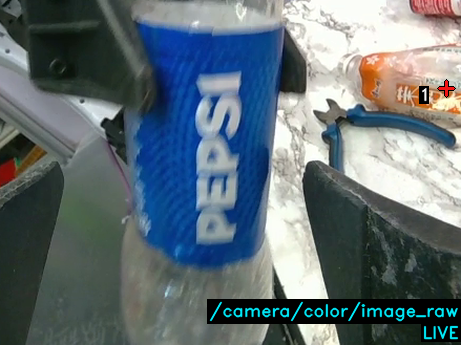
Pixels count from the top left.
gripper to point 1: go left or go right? Right
